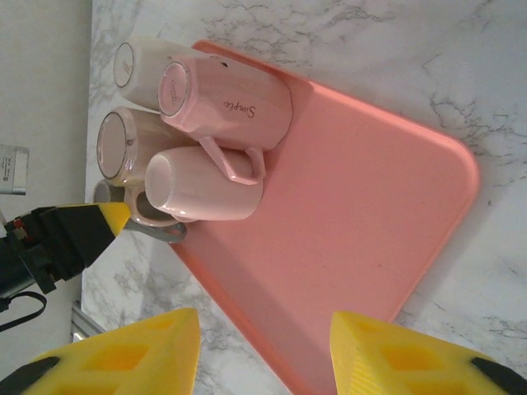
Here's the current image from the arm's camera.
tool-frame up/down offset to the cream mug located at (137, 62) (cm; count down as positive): -6
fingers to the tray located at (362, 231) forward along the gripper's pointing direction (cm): 17
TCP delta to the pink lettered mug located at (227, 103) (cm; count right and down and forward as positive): -3, -3, 21
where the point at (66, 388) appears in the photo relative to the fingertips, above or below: below
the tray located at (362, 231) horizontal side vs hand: right
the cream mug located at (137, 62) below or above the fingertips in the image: above
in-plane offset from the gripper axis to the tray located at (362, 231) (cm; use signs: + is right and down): 8, 7
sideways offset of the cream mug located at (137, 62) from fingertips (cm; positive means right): -13
